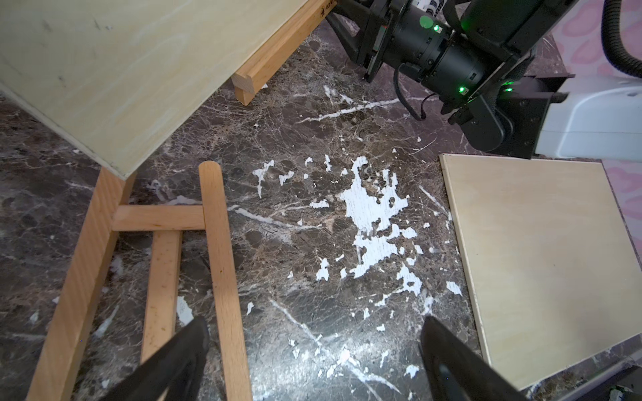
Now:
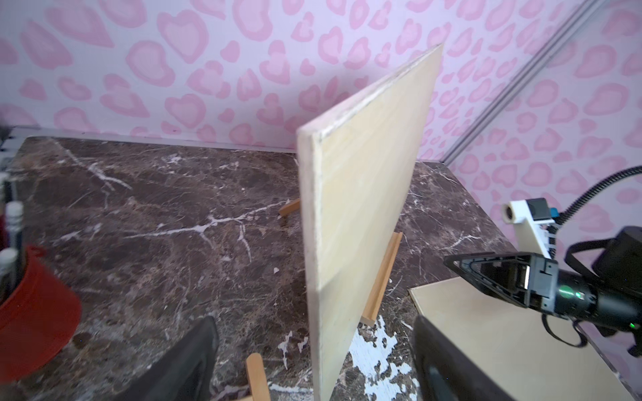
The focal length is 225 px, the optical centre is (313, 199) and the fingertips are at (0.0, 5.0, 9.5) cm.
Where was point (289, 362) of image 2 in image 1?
[265, 191]
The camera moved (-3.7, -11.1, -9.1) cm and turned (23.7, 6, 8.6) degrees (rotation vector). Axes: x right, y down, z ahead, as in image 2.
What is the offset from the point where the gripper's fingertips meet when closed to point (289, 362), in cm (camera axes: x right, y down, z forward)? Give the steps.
Same point in image 1: (265, 191)
Lens distortion: small, but non-square pixels can throw off triangulation
Depth ≈ 30.7 cm
Right of the camera ≈ -3.3 cm
Down from the camera ≈ 20.8 cm
Offset = (right, down, depth) - fingertips = (-3.3, 20.8, 30.7) - (0.0, 5.0, 9.5) = (-3.3, 15.8, 21.2) cm
Between the fingers? no
